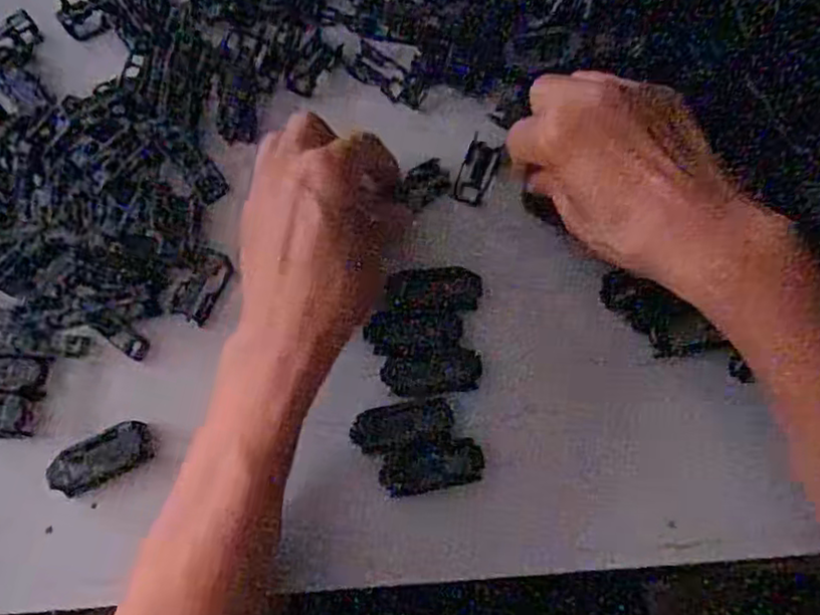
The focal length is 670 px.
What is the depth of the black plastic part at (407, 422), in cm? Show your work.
Edges: (350, 439), (452, 409)
True size ≈ 5.4 cm
Size in pixels = sqrt((452 - 350)^2 + (439 - 409)^2) = 106 px
Depth = focal length * true size / size in pixels = 670 * 5.4 / 106 = 34.1 cm
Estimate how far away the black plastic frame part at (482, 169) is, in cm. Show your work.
Edges: (500, 144), (472, 206)
True size ≈ 3.9 cm
Size in pixels = sqrt((500 - 472)^2 + (206 - 144)^2) = 68 px
Depth = focal length * true size / size in pixels = 670 * 3.9 / 68 = 38.4 cm
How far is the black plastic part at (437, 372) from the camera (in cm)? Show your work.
Edges: (380, 379), (482, 366)
True size ≈ 5.3 cm
Size in pixels = sqrt((482 - 380)^2 + (379 - 366)^2) = 103 px
Depth = focal length * true size / size in pixels = 670 * 5.3 / 103 = 34.5 cm
